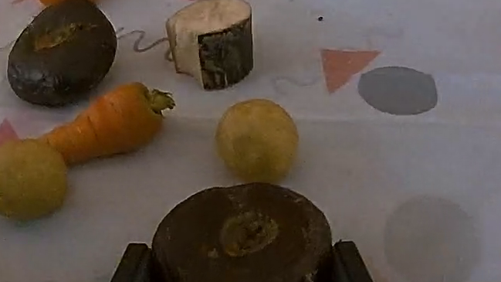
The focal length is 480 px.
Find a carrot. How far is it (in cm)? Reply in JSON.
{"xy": [123, 120], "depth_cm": 14.9}
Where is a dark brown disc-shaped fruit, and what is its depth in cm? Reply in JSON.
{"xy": [239, 256], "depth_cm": 10.2}
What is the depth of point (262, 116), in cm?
13.8
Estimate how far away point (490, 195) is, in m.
0.132
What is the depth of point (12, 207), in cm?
13.1
